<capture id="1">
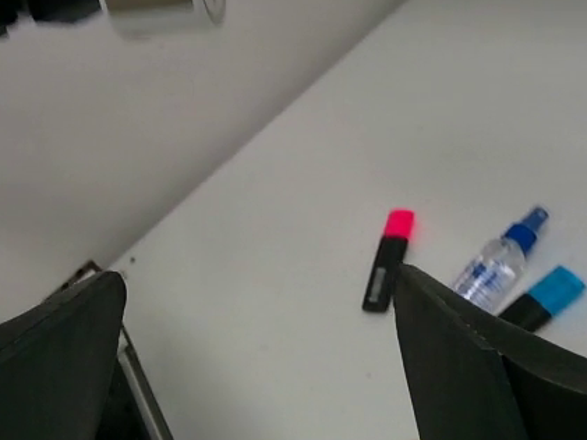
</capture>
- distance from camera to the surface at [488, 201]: 49.2 cm
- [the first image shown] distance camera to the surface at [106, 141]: 74.4 cm
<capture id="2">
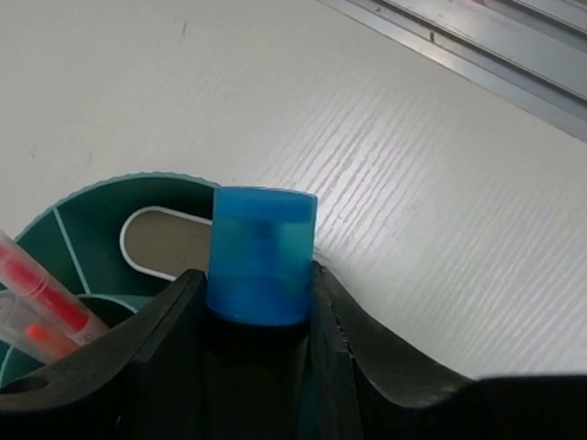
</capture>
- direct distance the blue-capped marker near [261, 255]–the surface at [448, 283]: 14.1 cm
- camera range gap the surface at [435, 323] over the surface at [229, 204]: 11.4 cm
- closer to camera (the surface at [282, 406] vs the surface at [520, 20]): The surface at [282, 406]
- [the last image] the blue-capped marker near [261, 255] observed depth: 13.2 cm
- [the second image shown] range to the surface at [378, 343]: 9.2 cm
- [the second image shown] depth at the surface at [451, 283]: 24.8 cm
